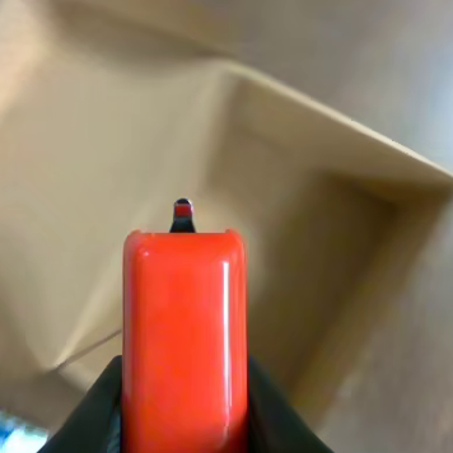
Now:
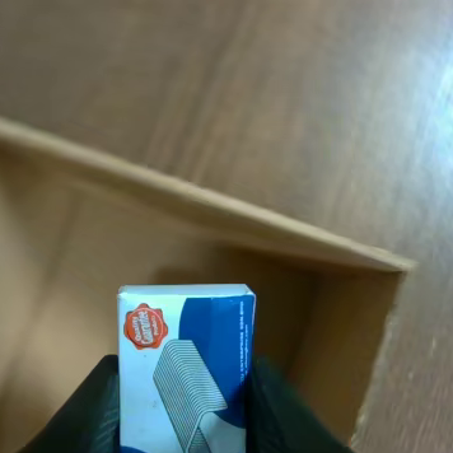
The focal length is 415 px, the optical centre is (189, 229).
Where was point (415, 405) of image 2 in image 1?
[447, 307]
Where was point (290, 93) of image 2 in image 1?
[401, 79]
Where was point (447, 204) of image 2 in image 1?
out of view
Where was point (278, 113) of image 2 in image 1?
[388, 92]
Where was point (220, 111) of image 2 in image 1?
[347, 85]
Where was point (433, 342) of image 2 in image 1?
out of view
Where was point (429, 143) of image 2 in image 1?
out of view
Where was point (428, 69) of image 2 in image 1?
out of view
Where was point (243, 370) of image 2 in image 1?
on the gripper
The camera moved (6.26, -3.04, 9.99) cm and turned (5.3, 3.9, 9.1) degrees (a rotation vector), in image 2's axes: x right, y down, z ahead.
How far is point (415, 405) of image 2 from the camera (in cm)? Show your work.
In image 1: (447, 307)
Lens distortion: small
Without the rotation = (447, 307) rotated by (-5.3, -3.9, -9.1) degrees = (425, 304)
Parallax in y = 304 - 405 = -101 px
Pixels from centre = 304 - 229 = 75 px
Depth = (focal length * move down - pixels from centre * move ahead) / parallax = (415 * (-3.04) - 75 * 9.99) / (-101) = (-1261.6 - 749.25) / (-101) = -2010.85 / (-101) = 19.9 cm
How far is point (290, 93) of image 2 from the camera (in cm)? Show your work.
In image 1: (401, 79)
Lens distortion: small
Without the rotation = (401, 79) rotated by (-5.3, -3.9, -9.1) degrees = (339, 97)
Parallax in x = 339 - 290 = 49 px
Pixels from centre = 339 - 189 = 150 px
Depth = (focal length * move right - pixels from centre * move ahead) / parallax = (415 * 6.26 - 150 * 9.99) / 49 = (2597.9 - 1498.5) / 49 = 1099.4 / 49 = 22.4 cm
